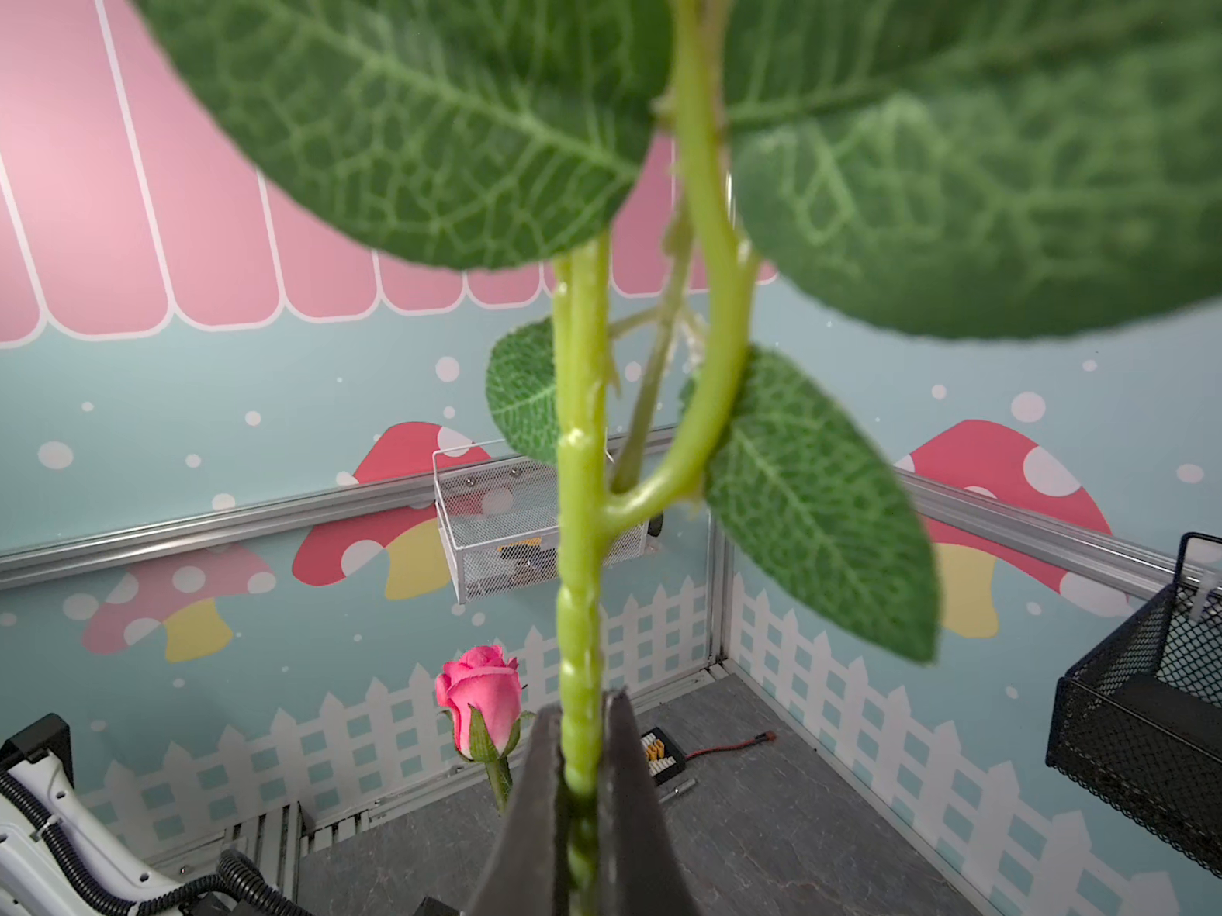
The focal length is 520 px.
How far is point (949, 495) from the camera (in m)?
0.561
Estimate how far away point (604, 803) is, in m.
0.077
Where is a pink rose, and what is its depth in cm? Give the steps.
Position in the image: (482, 680)
Endpoints: (442, 707), (521, 696)
Apparent span = √((521 − 442)² + (707 − 696)²) = 80 px
Physical span ≈ 4.6 cm
Distance = focal length × physical span / apparent span = 520 × 4.6 / 80 = 29.9 cm
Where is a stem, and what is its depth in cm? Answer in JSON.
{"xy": [579, 758], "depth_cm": 7.9}
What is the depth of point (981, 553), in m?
0.570
